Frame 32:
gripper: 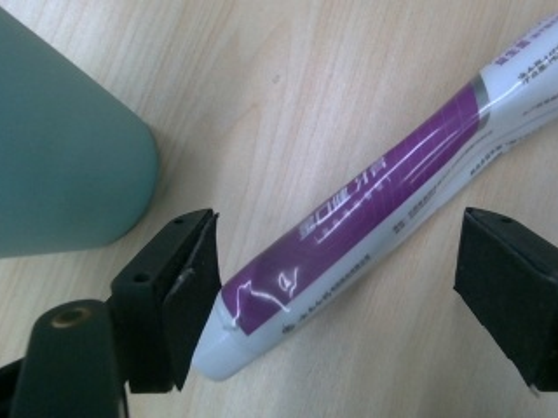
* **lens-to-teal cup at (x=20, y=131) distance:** 10.4 centimeters
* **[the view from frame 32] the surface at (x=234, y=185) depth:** 16.7 centimeters
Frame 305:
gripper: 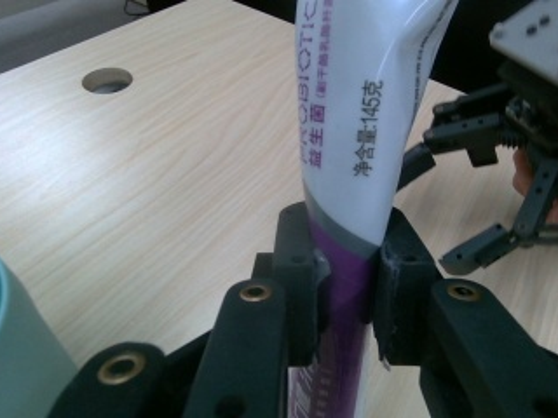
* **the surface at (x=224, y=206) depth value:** 31.0 centimeters
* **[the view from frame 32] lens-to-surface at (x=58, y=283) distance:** 18.3 centimeters
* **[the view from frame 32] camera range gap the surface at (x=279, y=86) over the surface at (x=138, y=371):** 9.6 centimeters
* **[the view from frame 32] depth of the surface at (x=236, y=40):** 17.7 centimeters
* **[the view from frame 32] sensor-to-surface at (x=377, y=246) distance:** 12.4 centimeters
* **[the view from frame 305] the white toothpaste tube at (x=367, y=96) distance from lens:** 6.9 centimeters
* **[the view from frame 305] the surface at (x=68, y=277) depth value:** 26.3 centimeters
